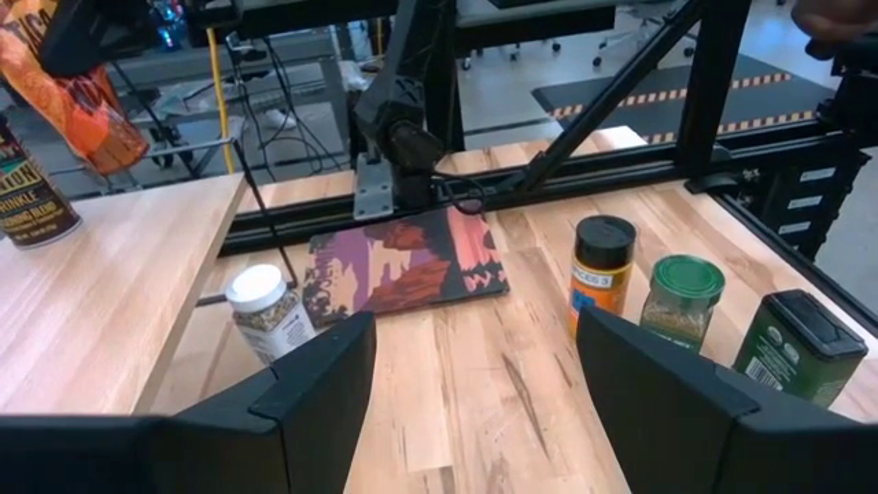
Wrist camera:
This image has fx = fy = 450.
Input: Gripper shoves the black lid at (605,232) sideways, camera view: which way does it go, right or left?
A) left
B) right
Output: B) right
Input: Say the black lid at (605,232) is blown rightward. Does it drift toward the edge or the middle of the image?
A) the edge
B) the middle
Output: A) the edge
Input: If the green-lidded jar at (687,283) and the orange pouch at (74,102) are sorted by x with reverse=True, which ends up last, the orange pouch at (74,102) or the green-lidded jar at (687,283)?
A) the orange pouch
B) the green-lidded jar
Output: A) the orange pouch
Input: If I tell the robot to shift its gripper leftward in the camera frame, will that help it reach the green-lidded jar at (687,283)?
A) yes
B) no
Output: B) no
Input: If pixel rows were numbered from the bottom of the photo upward, which of the green-lidded jar at (687,283) or the orange pouch at (74,102) would sit on a higher-numbered row?
A) the orange pouch
B) the green-lidded jar
Output: A) the orange pouch
